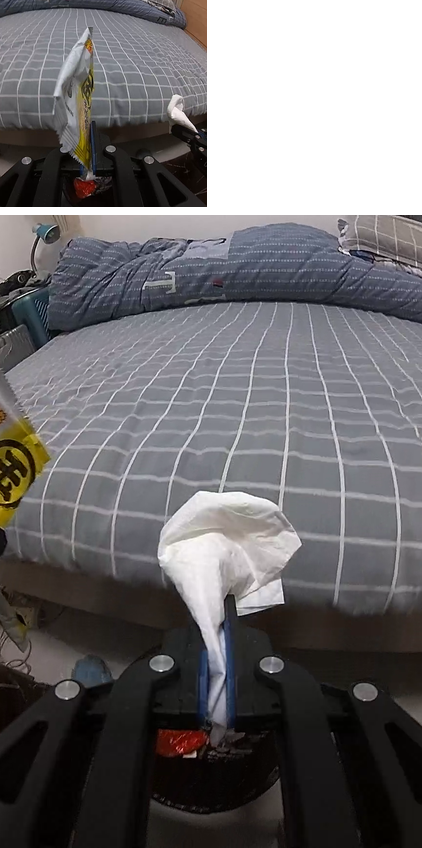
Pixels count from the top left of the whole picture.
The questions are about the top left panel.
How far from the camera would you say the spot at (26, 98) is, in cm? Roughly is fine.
21 centimetres
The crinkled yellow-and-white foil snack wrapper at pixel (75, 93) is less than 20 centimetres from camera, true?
yes
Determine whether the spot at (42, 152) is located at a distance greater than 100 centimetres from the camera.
no
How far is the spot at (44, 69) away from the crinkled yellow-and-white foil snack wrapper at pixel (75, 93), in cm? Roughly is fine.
22 centimetres
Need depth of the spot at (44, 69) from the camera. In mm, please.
244 millimetres
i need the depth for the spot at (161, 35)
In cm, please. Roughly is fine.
63 centimetres
